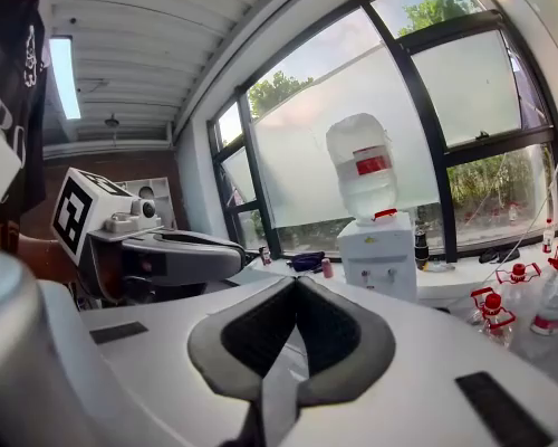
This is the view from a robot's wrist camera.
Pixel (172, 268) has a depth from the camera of 5.1 inches.
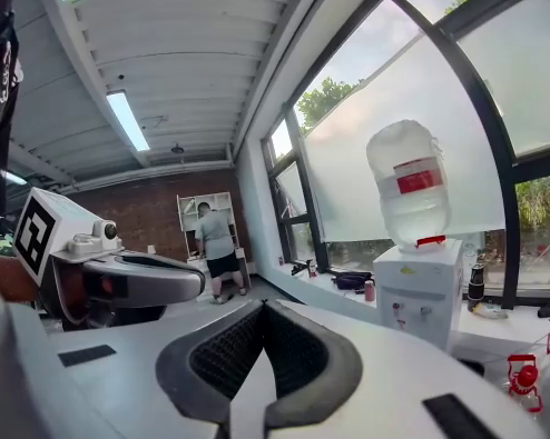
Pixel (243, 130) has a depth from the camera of 101.2 inches.
